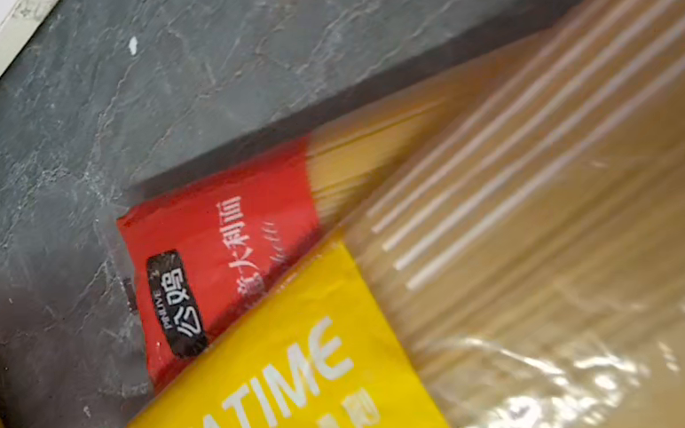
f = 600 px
**Question:** what depth is point (x=308, y=238) at
Measure in centimetres.
**Answer:** 20.7 centimeters.

**Question:** Of point (x=248, y=33) and point (x=330, y=350), which lies nearer to the camera?
**Answer:** Point (x=330, y=350).

**Question:** Depth-wise, which is further back, point (x=389, y=314) or point (x=655, y=91)?
**Answer:** Point (x=389, y=314).

**Question:** Which object, point (x=12, y=403) or point (x=466, y=319), has more distance to the camera?
**Answer:** Point (x=12, y=403).

